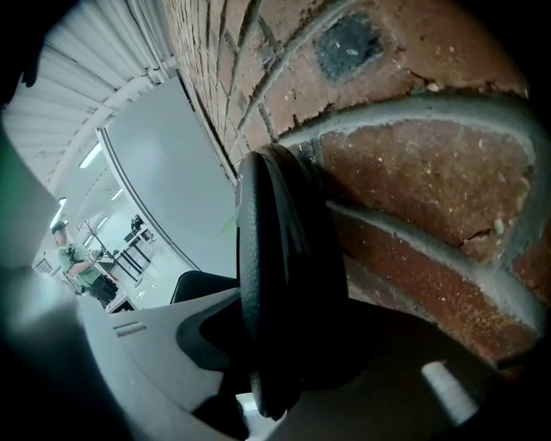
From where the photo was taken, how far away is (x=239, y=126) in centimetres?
21.3

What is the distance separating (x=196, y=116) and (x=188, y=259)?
827mm

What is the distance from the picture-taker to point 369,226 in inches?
3.17

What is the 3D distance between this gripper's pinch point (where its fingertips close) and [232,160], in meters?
0.64

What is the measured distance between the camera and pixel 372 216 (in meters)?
0.07

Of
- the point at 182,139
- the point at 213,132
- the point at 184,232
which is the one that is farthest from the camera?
the point at 184,232

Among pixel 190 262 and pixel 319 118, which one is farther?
pixel 190 262

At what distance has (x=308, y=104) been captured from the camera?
0.07m

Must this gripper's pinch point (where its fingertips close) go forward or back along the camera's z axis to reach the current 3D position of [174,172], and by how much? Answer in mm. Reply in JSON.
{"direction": "forward", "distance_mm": 434}

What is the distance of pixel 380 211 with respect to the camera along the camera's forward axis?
6.7 centimetres

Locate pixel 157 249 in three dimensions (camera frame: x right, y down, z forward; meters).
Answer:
(-2.969, 0.627, 2.553)

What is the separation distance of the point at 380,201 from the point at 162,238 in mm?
919

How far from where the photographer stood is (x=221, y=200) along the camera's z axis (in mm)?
696

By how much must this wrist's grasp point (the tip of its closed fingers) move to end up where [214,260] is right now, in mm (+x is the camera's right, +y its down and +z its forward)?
(-404, 191, 705)

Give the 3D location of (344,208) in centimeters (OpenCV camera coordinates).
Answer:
(5.5, -1.3, 9.6)

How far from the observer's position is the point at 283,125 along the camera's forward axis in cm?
10.5

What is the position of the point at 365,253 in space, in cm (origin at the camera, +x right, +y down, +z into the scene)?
(7.7, 2.5, 9.8)

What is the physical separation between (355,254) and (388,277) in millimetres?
37

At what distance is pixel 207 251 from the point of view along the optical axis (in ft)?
2.53

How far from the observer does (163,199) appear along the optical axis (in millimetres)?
560

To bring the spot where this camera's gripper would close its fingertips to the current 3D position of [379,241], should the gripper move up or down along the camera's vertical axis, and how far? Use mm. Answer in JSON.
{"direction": "up", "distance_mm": 41}

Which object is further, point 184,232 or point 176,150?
point 184,232

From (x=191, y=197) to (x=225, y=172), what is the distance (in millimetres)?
231

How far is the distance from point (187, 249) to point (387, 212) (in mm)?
907

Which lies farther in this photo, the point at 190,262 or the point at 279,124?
the point at 190,262

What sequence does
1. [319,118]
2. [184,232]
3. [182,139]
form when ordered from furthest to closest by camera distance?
[184,232] → [182,139] → [319,118]

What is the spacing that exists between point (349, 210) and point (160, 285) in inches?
98.16
